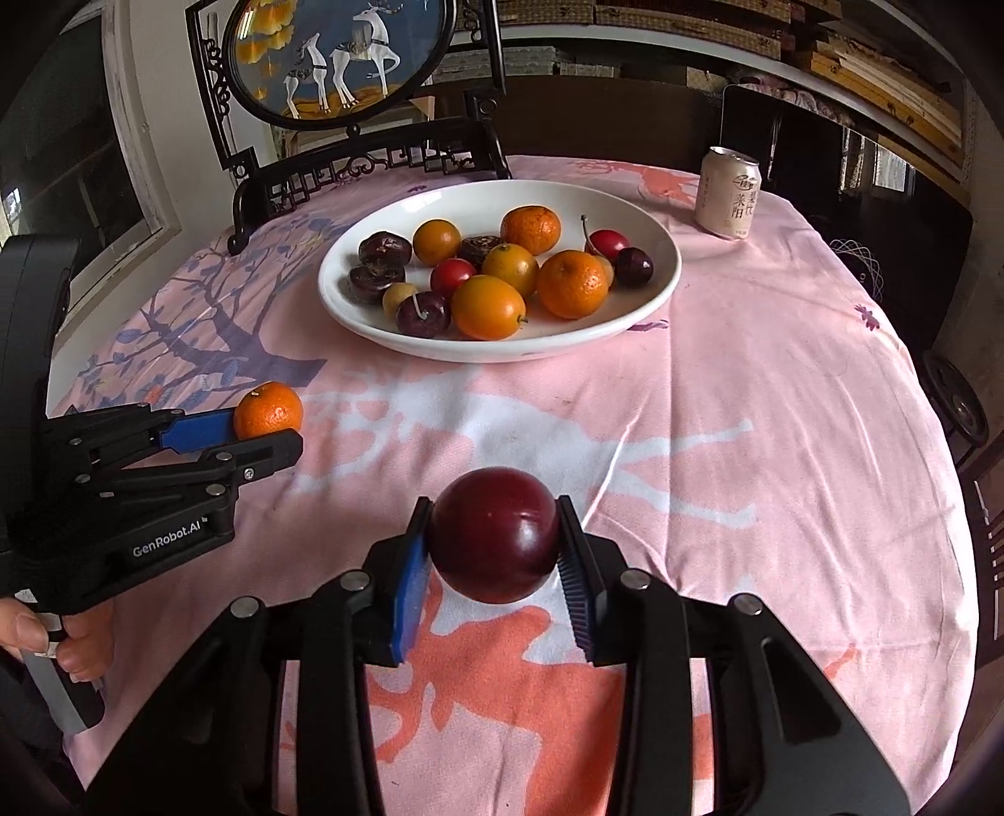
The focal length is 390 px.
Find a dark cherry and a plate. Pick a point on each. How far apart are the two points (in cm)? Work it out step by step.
Dark cherry: pixel (423, 316), depth ≈ 20.0 cm
Plate: pixel (475, 205), depth ≈ 33.0 cm
Gap across the image ≈ 14.5 cm
Depth gap = 33.0 - 20.0 = 13.0 cm
Total distance = √(gap across the image² + depth gap²) = √(14.5² + 13.0²) = 19.5 cm
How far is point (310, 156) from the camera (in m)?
0.39
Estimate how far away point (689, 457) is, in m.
0.17
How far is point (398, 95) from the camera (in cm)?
35.7
